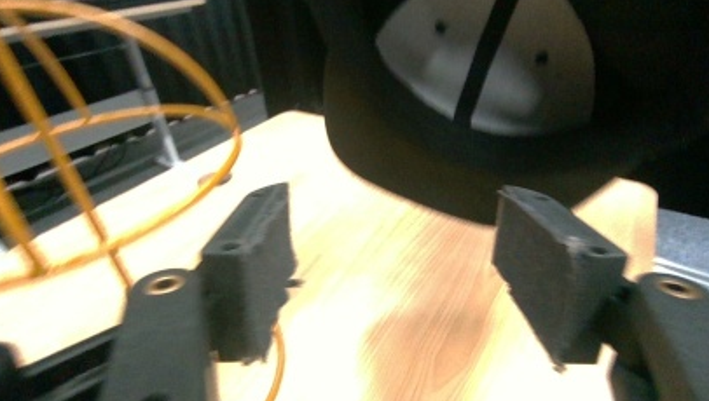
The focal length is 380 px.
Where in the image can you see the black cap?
[514,88]

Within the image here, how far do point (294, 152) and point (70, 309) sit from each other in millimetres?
344

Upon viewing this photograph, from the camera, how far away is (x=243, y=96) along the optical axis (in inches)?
105.09

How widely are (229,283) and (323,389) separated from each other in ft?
0.767

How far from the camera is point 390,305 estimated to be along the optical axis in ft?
1.088

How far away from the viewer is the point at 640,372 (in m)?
0.063

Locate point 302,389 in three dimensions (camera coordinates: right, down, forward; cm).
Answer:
(-3.7, 13.7, 27.4)

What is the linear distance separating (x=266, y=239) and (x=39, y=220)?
6.408 feet

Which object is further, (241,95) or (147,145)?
(241,95)

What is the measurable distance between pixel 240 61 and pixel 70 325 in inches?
98.01

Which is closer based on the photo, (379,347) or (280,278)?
(280,278)

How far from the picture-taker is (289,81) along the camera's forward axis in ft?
5.275

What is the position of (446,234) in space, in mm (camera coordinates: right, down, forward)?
(99, 37, 407)

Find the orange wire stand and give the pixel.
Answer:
[68,166]

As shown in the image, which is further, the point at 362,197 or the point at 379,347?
the point at 362,197

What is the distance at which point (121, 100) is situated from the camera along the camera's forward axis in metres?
1.628

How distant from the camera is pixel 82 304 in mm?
358

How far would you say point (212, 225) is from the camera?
17.67 inches

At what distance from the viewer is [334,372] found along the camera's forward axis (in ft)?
0.930
